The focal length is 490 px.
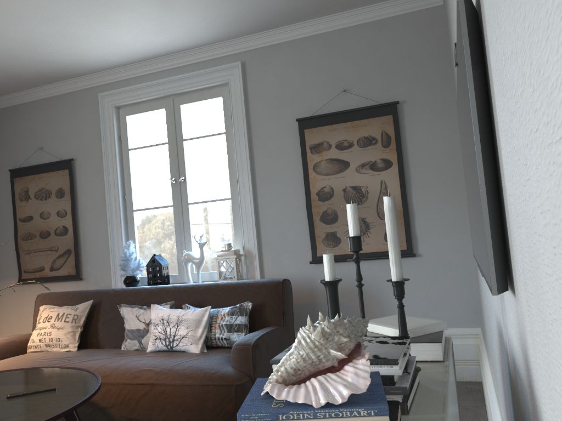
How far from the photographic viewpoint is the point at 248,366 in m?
2.67

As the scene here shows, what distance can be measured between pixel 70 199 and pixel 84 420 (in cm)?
230

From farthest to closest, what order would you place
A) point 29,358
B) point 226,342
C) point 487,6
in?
point 29,358 > point 226,342 > point 487,6

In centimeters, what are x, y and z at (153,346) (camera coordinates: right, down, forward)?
(-82, 90, 313)

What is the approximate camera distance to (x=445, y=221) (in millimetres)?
3445

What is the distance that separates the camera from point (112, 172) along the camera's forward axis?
4.41 m

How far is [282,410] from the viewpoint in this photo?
29.9 inches

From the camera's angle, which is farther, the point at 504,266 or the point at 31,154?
the point at 31,154

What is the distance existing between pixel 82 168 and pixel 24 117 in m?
0.88

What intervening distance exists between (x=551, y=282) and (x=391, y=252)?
697 millimetres

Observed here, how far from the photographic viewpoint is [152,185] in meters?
4.33

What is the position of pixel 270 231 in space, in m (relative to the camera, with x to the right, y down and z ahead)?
(-0.09, 0.19, 3.89)

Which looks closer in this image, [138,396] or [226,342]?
[138,396]

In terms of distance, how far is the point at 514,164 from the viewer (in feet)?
2.32

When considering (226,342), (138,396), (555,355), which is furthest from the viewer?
(226,342)

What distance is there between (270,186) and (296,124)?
533mm

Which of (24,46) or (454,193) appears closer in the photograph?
(454,193)

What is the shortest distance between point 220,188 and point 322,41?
1440 millimetres

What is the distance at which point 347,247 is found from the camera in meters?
3.65

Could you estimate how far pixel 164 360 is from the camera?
288 centimetres

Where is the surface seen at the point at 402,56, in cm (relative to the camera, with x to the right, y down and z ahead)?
(89, -111, 357)

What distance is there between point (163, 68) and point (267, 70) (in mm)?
974

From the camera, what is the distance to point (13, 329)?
4785 millimetres
